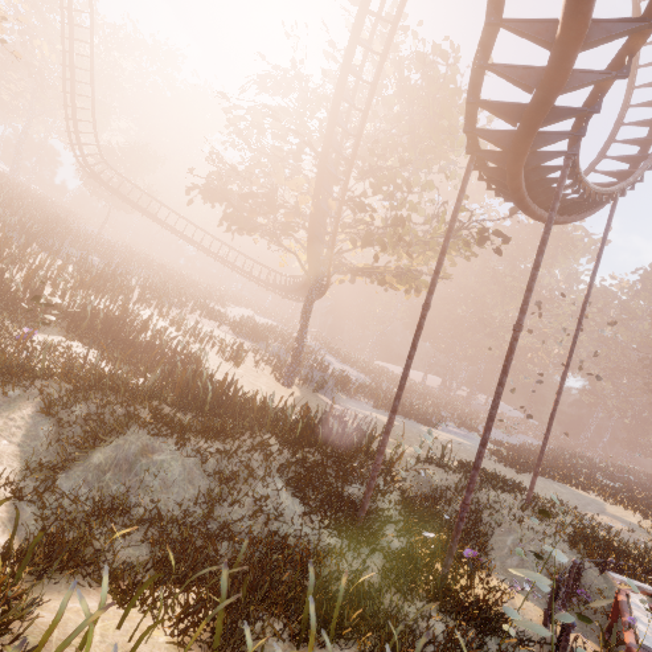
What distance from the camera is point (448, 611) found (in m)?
7.81

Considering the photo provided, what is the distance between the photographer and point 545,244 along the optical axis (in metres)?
9.25

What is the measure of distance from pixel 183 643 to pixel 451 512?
10309 mm

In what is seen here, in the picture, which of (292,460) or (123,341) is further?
(123,341)

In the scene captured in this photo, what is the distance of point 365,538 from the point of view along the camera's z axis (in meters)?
9.63

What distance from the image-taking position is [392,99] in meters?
20.3

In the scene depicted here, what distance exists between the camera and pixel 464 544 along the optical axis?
35.6ft

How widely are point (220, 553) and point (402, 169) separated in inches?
837

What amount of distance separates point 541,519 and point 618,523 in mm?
9086

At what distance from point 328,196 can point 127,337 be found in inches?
425

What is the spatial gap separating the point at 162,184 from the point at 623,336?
292 ft

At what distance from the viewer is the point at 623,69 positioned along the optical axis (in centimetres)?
650

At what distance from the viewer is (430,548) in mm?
10171

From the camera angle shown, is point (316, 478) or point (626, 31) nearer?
point (626, 31)

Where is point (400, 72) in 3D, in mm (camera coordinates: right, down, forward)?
(3388, -11550, 19424)

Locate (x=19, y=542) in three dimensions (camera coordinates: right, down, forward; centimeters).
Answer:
(-464, 329, 639)

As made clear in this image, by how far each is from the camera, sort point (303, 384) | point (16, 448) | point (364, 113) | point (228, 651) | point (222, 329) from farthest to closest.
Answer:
point (222, 329)
point (303, 384)
point (364, 113)
point (16, 448)
point (228, 651)

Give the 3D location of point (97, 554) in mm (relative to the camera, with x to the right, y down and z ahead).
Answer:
(-3310, 3322, 6106)

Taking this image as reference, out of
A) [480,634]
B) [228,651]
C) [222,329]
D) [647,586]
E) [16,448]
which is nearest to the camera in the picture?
[228,651]

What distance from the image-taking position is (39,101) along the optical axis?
4893cm

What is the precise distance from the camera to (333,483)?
1071cm

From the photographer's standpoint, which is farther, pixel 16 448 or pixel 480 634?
pixel 16 448

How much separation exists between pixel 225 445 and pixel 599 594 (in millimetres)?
9796
